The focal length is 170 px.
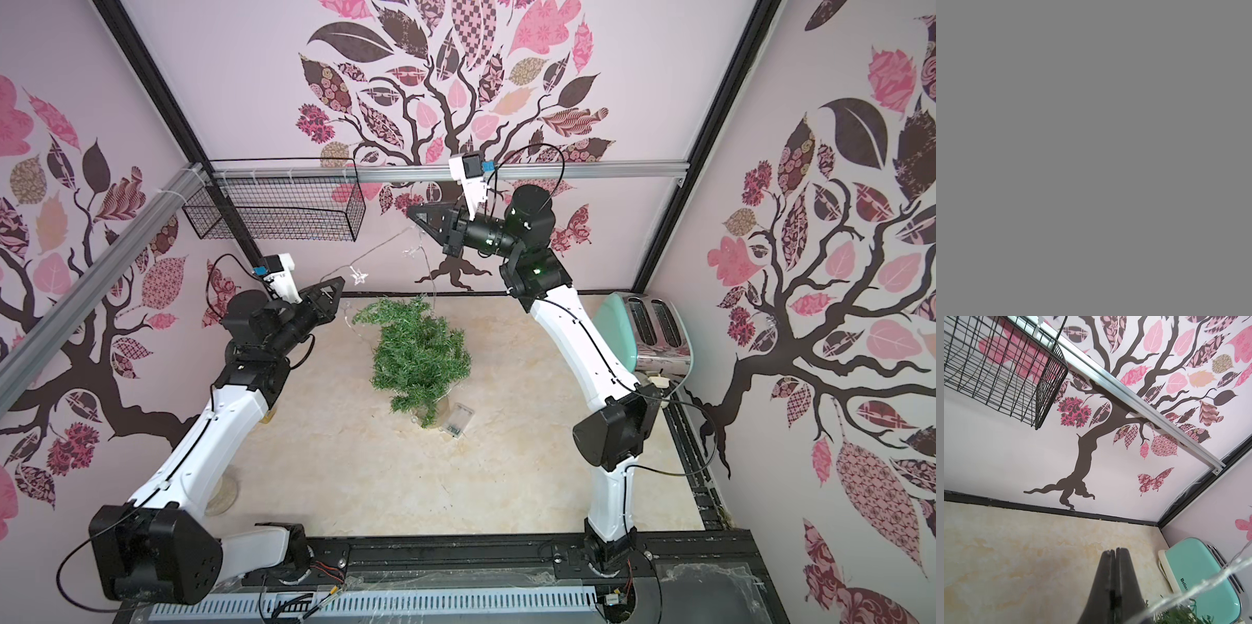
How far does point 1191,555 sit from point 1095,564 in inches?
14.43

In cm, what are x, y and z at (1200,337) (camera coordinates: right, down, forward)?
(25.0, -30.1, 38.7)

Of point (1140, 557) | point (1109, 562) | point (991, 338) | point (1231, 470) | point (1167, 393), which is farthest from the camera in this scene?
point (1231, 470)

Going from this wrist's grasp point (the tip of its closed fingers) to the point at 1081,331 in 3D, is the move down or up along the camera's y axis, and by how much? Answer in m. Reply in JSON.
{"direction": "up", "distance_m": 0.292}

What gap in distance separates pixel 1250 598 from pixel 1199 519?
31.4 cm

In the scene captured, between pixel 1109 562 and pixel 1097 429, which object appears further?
pixel 1097 429

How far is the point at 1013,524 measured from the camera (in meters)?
0.48

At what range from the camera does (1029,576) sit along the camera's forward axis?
0.42 metres

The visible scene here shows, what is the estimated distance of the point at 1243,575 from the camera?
25.51 inches

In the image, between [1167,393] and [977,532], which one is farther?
[1167,393]

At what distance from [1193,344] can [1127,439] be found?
0.28 meters

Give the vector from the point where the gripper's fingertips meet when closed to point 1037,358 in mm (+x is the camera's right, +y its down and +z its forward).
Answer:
(-124, -249, 239)

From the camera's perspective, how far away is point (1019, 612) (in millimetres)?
368

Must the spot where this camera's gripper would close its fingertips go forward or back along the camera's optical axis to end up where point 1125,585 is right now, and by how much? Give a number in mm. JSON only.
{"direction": "back", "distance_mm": 27}

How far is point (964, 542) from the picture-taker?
0.40 metres

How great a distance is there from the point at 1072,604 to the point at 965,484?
386 millimetres

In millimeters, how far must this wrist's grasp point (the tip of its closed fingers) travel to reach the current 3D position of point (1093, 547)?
519

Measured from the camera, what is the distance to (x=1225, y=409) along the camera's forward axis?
568 mm

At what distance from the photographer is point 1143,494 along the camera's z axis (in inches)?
31.08

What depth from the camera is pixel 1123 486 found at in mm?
703

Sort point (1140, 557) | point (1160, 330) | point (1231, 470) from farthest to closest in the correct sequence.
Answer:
point (1231, 470)
point (1140, 557)
point (1160, 330)

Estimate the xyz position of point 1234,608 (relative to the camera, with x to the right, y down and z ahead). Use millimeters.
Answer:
(411, 388, 495)

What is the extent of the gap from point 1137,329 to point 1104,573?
1.381ft

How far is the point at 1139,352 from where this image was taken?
0.38 meters

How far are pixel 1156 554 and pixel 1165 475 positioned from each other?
0.32 metres

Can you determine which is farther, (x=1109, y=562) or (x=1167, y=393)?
(x=1167, y=393)

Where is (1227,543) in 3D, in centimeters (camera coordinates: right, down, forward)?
(56.4, 29.9, 70.9)
